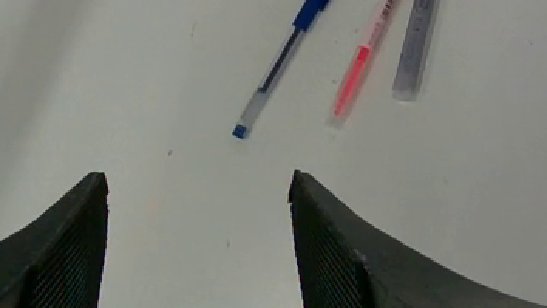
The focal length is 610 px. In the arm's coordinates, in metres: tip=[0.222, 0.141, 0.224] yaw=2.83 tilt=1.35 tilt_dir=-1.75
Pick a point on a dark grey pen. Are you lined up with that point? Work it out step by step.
Dark grey pen: pixel (417, 10)
Going straight down, the gripper lands at: (406, 296)
Gap right in the picture ≈ 0.034 m
Gap up in the picture ≈ 0.162 m
Picture right, in the arm's axes = (cos(yaw), sin(yaw)) = (cos(2.83), sin(2.83)) = (-0.952, 0.307)
Picture up, in the arm's axes = (-sin(yaw), cos(yaw)) = (-0.307, -0.952)
Move = gap right × picture right + gap up × picture up = 0.034 × (-0.952, 0.307) + 0.162 × (-0.307, -0.952) = (-0.082, -0.144) m
Goal = tip + move = (0.222, 0.141) + (-0.082, -0.144) = (0.140, -0.003) m
Length of the move = √((-0.082)² + (-0.144)²) = 0.166 m
Lined up (within 0.02 m)? 0.166 ≥ 0.02, so no
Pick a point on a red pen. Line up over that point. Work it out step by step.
Red pen: pixel (376, 20)
Going straight down, the gripper lands at: (406, 296)
Gap right in the picture ≈ 0.008 m, after correcting for the viewing angle (in raw pixels, the point is left of the landing spot)
Gap up in the picture ≈ 0.164 m
Picture right, in the arm's axes = (cos(yaw), sin(yaw)) = (cos(2.83), sin(2.83)) = (-0.952, 0.307)
Picture up, in the arm's axes = (-sin(yaw), cos(yaw)) = (-0.307, -0.952)
Move = gap right × picture right + gap up × picture up = 0.008 × (-0.952, 0.307) + 0.164 × (-0.307, -0.952) = (-0.058, -0.154) m
Goal = tip + move = (0.222, 0.141) + (-0.058, -0.154) = (0.164, -0.013) m
Length of the move = √((-0.058)² + (-0.154)²) = 0.165 m
Lined up already (within 0.02 m)? 0.165 ≥ 0.02, so no
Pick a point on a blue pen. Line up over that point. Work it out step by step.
Blue pen: pixel (294, 41)
Going straight down, the gripper lands at: (406, 296)
Gap right in the picture ≈ -0.048 m
Gap up in the picture ≈ 0.169 m
Picture right, in the arm's axes = (cos(yaw), sin(yaw)) = (cos(2.83), sin(2.83)) = (-0.952, 0.307)
Picture up, in the arm's axes = (-sin(yaw), cos(yaw)) = (-0.307, -0.952)
Move = gap right × picture right + gap up × picture up = -0.048 × (-0.952, 0.307) + 0.169 × (-0.307, -0.952) = (-0.006, -0.176) m
Goal = tip + move = (0.222, 0.141) + (-0.006, -0.176) = (0.216, -0.035) m
Length of the move = √((-0.006)² + (-0.176)²) = 0.176 m
Lined up already (within 0.02 m)? 0.176 ≥ 0.02, so no
